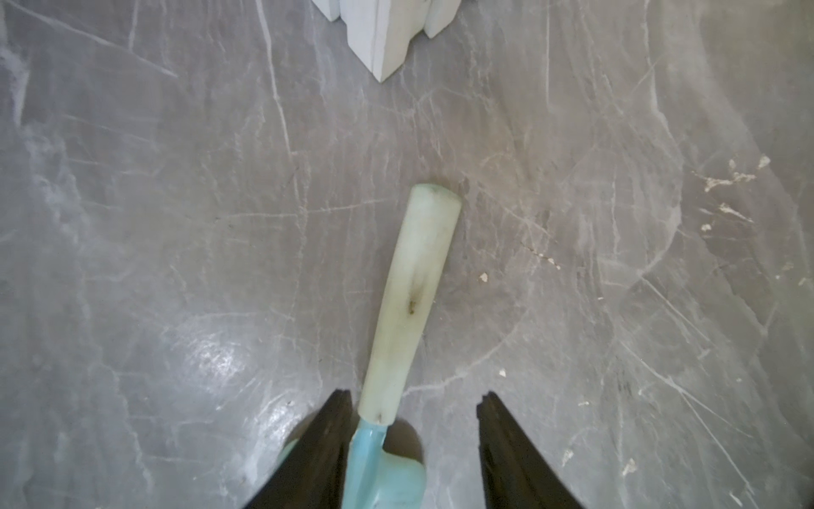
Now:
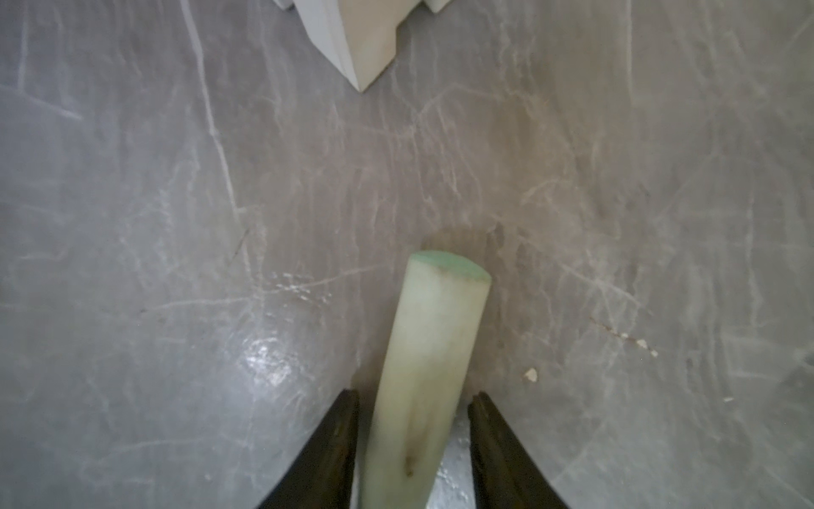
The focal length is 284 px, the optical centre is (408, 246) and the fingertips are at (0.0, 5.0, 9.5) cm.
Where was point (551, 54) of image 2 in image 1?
[501, 74]
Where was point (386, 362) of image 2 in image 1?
[396, 248]
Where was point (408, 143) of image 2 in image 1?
[410, 120]
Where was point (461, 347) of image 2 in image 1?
[444, 238]
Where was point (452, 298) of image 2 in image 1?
[440, 207]
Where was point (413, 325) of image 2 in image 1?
[415, 223]
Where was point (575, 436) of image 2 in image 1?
[510, 318]
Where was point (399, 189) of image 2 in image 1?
[403, 149]
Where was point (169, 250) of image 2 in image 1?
[239, 176]
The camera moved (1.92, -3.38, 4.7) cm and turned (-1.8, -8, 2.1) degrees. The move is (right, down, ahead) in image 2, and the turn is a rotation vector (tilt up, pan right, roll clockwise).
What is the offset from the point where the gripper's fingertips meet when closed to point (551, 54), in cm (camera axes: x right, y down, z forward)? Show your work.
Same point in image 1: (501, 74)
Lens distortion: small
Without the rotation = (501, 74) rotated by (1.8, 8, -2.1) degrees = (543, 47)
Parallax in x = 543 − 551 = -8 px, too small to triangulate
Depth by eye ≈ 10.2 cm
Right of the camera ≈ 5.2 cm
Down from the camera ≈ -6.5 cm
Offset = (right, down, depth) − fingertips = (5.2, -6.5, 10.2) − (0.0, 5.0, 9.5) = (5.2, -11.5, 0.7) cm
Would the fingertips close on that exact spot? no
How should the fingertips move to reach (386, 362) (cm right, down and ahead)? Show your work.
Same point in image 1: (396, 248)
Lens distortion: small
Without the rotation = (396, 248) rotated by (1.8, 8, -2.1) degrees = (436, 239)
Parallax in y = 239 − 362 = -123 px
Pixels from centre = 239 − 246 = -7 px
Depth = (focal length × move down − pixels from centre × move ahead) / parallax = (284 × (-3.38) − (-7) × 4.7) / (-123) = (-959.92 − (-32.9)) / (-123) = -927.02 / (-123) = 7.5 cm
Right of the camera ≈ -0.6 cm
Down from the camera ≈ 2.9 cm
Offset = (right, down, depth) − fingertips = (-0.6, 2.9, 7.5) − (0.0, 5.0, 9.5) = (-0.6, -2.1, -2.0) cm
Would the fingertips close on that exact spot? no
